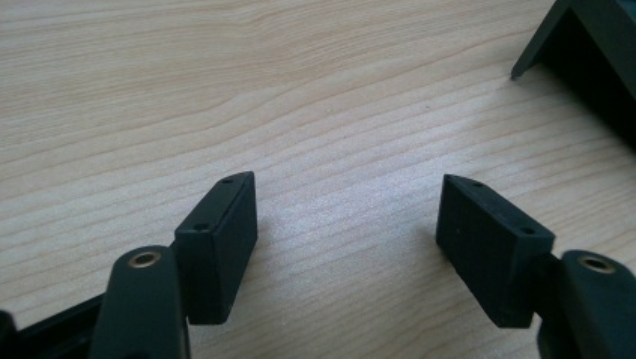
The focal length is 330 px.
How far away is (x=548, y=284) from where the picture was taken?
6.4 centimetres

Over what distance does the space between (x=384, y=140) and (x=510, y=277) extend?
72 mm

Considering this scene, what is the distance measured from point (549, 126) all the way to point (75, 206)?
18.2 cm

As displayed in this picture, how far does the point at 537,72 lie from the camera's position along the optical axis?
0.147 metres

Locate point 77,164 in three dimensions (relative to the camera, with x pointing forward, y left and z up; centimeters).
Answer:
(11.9, 9.0, 0.6)

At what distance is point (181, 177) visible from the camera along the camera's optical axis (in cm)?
11.7

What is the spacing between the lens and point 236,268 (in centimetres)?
7.6

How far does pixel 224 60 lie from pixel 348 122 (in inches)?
2.57

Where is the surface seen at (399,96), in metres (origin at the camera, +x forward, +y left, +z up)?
(0.139, -0.035, 0.035)

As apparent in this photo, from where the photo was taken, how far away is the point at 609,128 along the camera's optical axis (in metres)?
0.132

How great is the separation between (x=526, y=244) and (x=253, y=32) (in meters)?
0.147

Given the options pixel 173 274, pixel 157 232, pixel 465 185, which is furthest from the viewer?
pixel 157 232

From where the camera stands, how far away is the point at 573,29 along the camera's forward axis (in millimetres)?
138

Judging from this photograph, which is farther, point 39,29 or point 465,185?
point 39,29

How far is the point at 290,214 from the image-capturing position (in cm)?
11.1

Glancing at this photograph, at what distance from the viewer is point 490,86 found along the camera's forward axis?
0.468 feet

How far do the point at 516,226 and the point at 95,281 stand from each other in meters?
0.116

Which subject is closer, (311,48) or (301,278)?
(301,278)

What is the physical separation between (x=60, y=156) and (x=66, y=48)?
0.211ft

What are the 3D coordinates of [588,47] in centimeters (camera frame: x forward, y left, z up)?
(15.3, -12.7, 6.2)

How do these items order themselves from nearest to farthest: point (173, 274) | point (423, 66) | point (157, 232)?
point (173, 274) < point (157, 232) < point (423, 66)

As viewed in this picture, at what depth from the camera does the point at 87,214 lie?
0.110 metres

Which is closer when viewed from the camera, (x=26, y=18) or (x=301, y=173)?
(x=301, y=173)
